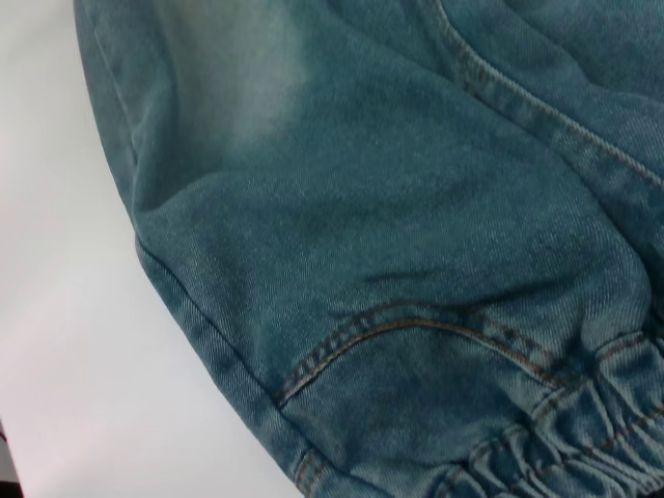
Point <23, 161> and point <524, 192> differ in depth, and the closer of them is point <524, 192>.
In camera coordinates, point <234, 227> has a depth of 296 mm.
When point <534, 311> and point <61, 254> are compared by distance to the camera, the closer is point <534, 311>.
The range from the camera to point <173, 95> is 354 mm.
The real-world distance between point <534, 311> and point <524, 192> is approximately 52 mm.
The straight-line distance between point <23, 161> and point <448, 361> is 317 mm.
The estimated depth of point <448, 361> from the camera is 237 mm.
